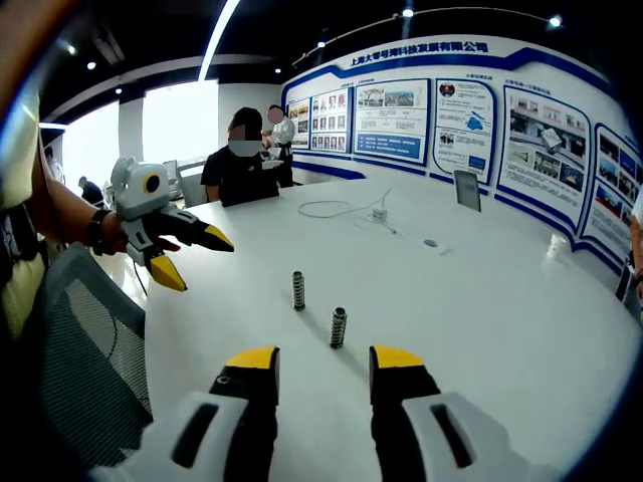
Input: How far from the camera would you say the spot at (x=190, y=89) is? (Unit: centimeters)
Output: About 267 centimeters from the camera.
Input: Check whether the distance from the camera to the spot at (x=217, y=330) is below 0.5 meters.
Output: Yep
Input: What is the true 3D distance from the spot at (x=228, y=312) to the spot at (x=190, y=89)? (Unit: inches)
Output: Around 189 inches.
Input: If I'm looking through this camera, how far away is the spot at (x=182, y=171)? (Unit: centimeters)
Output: About 110 centimeters from the camera.
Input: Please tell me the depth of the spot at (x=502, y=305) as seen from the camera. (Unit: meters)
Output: 0.27 meters or so.
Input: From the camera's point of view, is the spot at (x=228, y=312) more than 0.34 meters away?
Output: Nope
